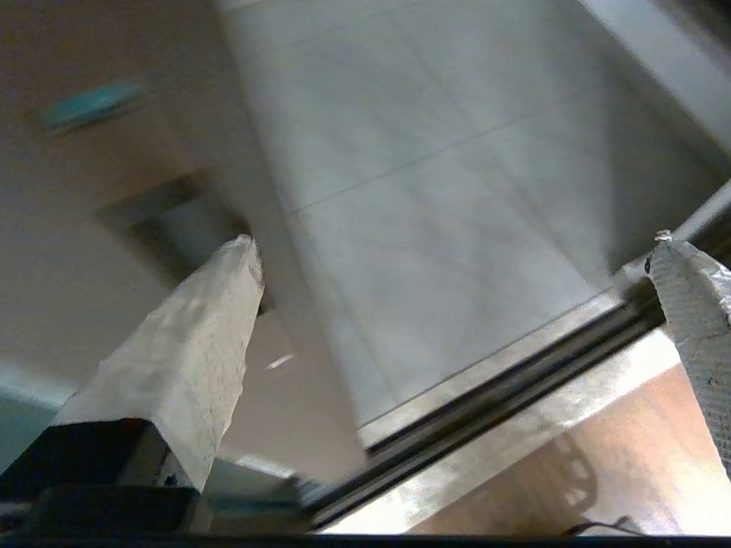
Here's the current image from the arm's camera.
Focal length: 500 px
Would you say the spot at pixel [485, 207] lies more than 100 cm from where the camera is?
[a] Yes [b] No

[a]

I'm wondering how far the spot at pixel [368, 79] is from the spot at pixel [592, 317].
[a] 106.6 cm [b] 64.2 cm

[a]

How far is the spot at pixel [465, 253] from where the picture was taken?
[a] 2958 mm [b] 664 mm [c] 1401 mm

[c]

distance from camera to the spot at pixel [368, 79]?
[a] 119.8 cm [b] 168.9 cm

[b]

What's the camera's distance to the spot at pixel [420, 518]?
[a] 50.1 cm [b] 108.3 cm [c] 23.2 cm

[b]

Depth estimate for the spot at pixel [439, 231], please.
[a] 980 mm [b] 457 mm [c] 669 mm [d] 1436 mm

[d]

